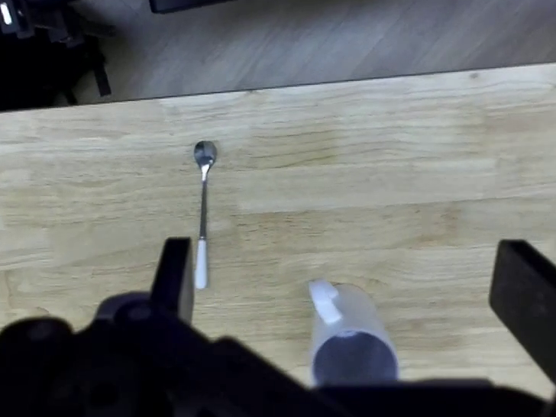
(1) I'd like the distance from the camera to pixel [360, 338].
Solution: Approximately 0.626 m.
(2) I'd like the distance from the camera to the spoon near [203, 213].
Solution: Approximately 0.637 m.
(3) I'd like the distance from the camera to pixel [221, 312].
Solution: Approximately 0.673 m.
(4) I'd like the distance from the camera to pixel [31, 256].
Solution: Approximately 0.663 m.
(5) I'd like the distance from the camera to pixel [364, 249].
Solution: Approximately 0.644 m.
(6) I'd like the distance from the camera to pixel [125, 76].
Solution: Approximately 1.279 m.
